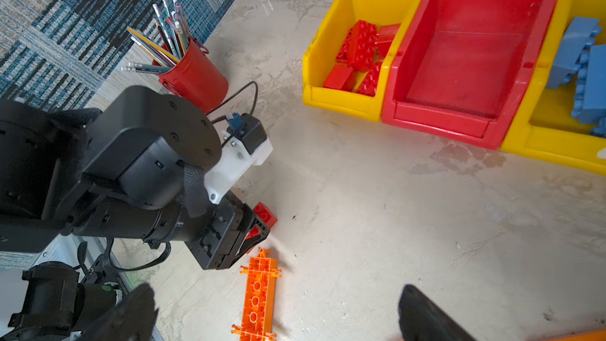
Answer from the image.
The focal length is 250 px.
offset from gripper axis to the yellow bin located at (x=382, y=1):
Shift 15 centimeters to the right and 12 centimeters up.
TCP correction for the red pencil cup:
Left: 16 centimeters and up: 1 centimeter.
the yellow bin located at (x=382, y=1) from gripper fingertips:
42 centimeters.
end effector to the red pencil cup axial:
42 centimeters.
